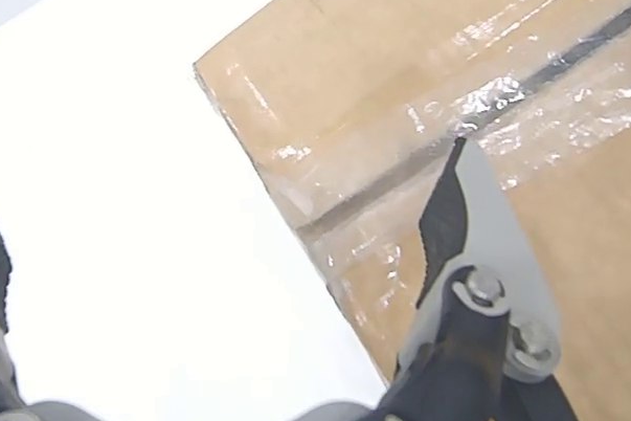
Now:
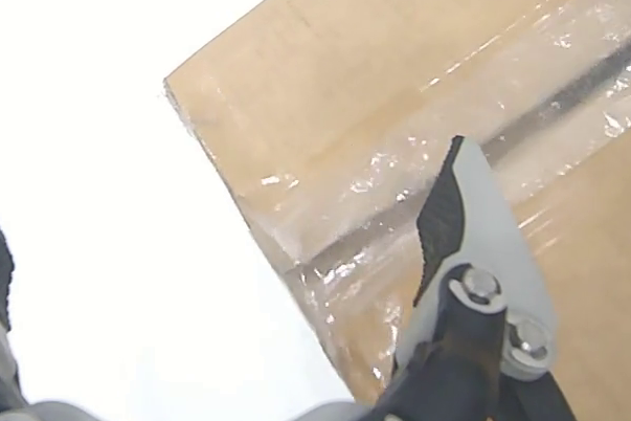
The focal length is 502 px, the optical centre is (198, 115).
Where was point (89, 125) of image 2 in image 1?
[125, 117]
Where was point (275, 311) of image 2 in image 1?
[298, 289]
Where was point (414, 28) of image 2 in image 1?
[420, 13]
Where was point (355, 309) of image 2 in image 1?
[360, 257]
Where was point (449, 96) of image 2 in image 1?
[450, 72]
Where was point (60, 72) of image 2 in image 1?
[98, 69]
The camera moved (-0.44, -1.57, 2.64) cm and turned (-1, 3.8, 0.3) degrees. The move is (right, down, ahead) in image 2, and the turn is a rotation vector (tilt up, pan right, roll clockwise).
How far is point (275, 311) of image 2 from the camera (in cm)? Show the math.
In image 1: (298, 289)
Lens distortion: small
With the camera's turn undone = (298, 289) rotated by (1, -3.8, -0.3) degrees = (264, 277)
Parallax in y = 277 - 311 = -34 px
Pixels from centre = 277 - 115 = 162 px
Depth = (focal length * move down - pixels from centre * move ahead) / parallax = (502 * (-1.57) - 162 * 2.64) / (-34) = (-788.14 - 427.68) / (-34) = -1215.82 / (-34) = 35.8 cm
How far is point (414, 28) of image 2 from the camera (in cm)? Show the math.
In image 1: (420, 13)
Lens distortion: small
With the camera's turn undone = (420, 13) rotated by (1, -3.8, -0.3) degrees = (381, 6)
Parallax in x = 381 - 414 = -33 px
Pixels from centre = 381 - 198 = 183 px
Depth = (focal length * move right - pixels from centre * move ahead) / parallax = (502 * (-0.44) - 183 * 2.64) / (-33) = (-220.88 - 483.12) / (-33) = -704 / (-33) = 21.3 cm
